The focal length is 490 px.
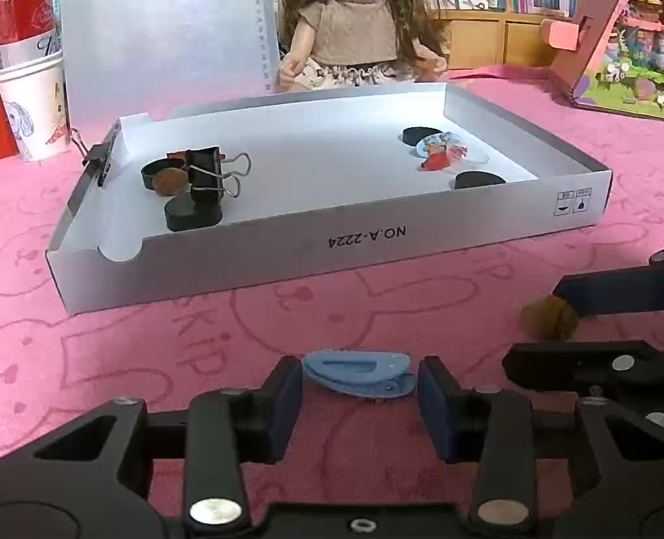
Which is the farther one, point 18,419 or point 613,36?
point 613,36

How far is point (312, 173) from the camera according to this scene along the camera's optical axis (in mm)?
327

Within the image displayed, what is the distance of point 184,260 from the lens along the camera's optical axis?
20.7 cm

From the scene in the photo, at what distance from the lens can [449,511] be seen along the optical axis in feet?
0.199

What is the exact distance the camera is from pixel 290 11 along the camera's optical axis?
1.551 ft

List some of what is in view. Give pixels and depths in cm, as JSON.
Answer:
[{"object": "light blue clip", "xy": [356, 374], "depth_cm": 16.7}, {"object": "doll", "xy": [365, 29], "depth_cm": 47.4}, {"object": "paper cup", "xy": [27, 61], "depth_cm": 35.8}, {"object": "white box", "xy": [338, 240], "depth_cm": 22.2}, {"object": "pink toy house", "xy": [640, 35], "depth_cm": 43.6}, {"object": "binder clip", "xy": [208, 175], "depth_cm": 28.5}]

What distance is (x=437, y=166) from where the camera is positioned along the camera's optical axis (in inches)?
12.81

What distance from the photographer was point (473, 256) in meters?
0.239

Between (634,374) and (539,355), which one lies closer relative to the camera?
(634,374)

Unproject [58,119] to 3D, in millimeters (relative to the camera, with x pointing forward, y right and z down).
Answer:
(416, -274, -145)

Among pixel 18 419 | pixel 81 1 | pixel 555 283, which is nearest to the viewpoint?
pixel 18 419

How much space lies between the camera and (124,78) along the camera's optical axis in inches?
16.91

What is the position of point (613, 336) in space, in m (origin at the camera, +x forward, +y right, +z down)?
(0.186, 0.122, 0.030)

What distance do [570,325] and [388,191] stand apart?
0.504ft

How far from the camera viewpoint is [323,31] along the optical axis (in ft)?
1.553

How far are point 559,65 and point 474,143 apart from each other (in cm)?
26.8

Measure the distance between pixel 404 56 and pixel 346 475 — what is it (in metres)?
0.455
